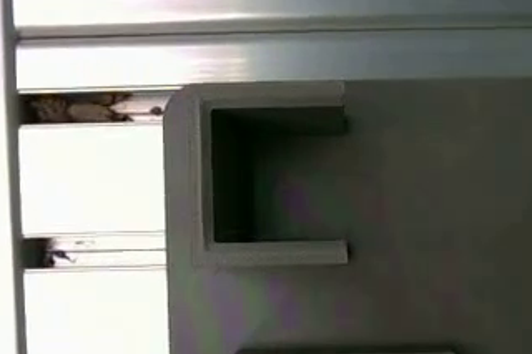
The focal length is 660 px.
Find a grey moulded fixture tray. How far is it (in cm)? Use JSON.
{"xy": [220, 125], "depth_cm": 14.5}
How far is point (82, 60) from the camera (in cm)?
18.0
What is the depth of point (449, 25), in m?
0.181
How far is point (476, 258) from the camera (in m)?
0.175
